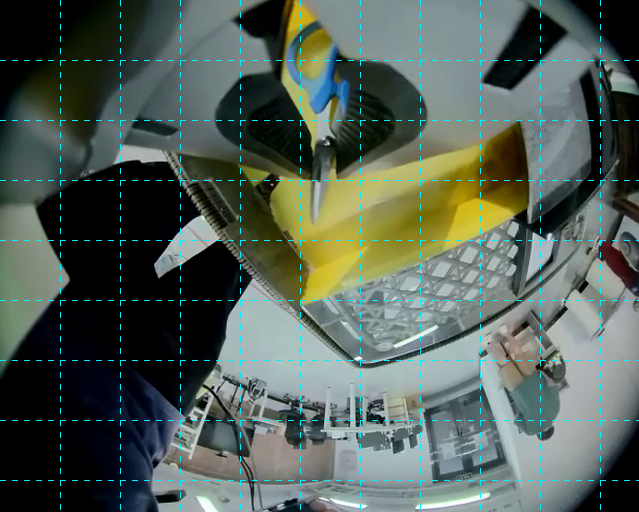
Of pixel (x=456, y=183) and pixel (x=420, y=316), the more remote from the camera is pixel (x=420, y=316).
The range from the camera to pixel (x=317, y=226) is 16.1 cm.
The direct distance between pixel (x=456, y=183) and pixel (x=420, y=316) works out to 18.7 cm.
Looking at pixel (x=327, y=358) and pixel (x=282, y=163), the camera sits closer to pixel (x=282, y=163).
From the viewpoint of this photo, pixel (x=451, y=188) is 11.1 cm away.
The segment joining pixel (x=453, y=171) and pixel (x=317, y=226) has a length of 14.3 cm.
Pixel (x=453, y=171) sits 10.4 cm from the camera.
